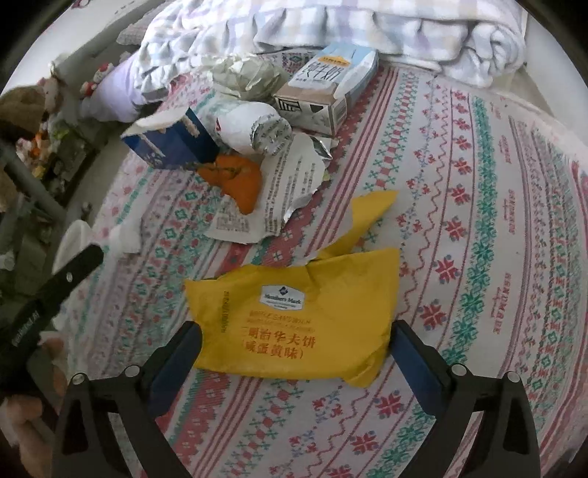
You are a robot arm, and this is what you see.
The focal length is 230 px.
1. Give the depth of the spot at pixel (x=148, y=254) relative to the camera.
About 16.3 cm.
2. what is distance of the spot at pixel (x=221, y=308) to the camera
About 11.5 cm.
3. The spot at pixel (x=336, y=445) is how far from the camera?
About 9.6 cm.
4. Now find how far the spot at pixel (x=336, y=445) is from the spot at pixel (x=221, y=308).
About 10.4 cm.
5. How far back from the lens is the spot at pixel (x=246, y=82)?
About 14.2 cm.
